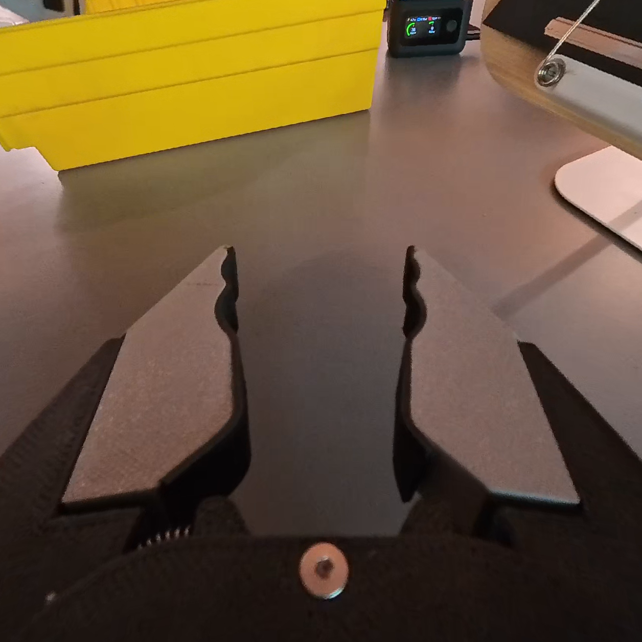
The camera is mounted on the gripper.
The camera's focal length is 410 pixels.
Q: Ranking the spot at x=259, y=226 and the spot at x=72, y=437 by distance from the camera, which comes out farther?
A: spot at x=259, y=226
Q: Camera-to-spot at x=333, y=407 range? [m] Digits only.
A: 0.191
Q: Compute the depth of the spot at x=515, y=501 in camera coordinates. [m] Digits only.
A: 0.064
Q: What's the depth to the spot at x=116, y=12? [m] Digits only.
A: 0.238
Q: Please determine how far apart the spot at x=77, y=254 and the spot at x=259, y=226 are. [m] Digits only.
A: 0.117
